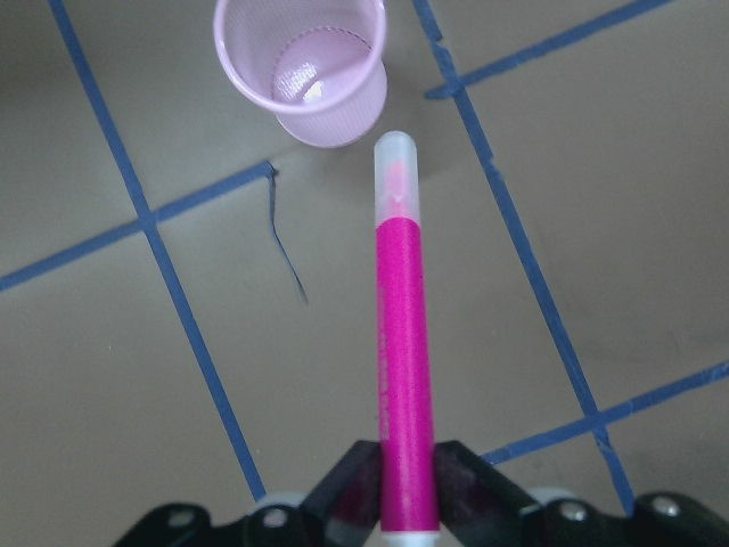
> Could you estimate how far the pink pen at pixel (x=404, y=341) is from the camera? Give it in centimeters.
around 16.2 cm
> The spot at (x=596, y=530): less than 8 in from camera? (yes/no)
yes
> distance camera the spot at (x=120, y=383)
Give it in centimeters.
around 38.9 cm
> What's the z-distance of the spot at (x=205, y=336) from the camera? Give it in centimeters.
around 38.3 cm
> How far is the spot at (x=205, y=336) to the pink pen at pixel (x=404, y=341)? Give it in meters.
around 0.257 m
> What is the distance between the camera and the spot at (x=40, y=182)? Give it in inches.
around 15.3 in
